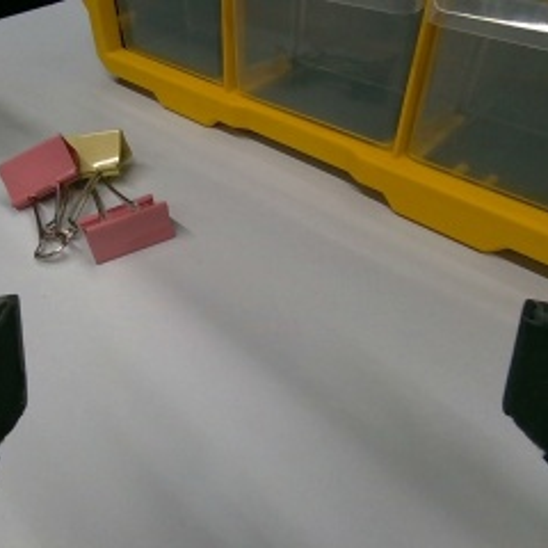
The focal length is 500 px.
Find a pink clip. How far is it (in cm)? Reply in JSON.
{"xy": [124, 229], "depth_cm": 24.3}
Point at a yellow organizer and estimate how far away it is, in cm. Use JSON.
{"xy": [501, 108], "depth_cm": 20.7}
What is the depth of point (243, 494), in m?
0.16
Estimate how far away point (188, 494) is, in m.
0.16
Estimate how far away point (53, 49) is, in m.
0.47
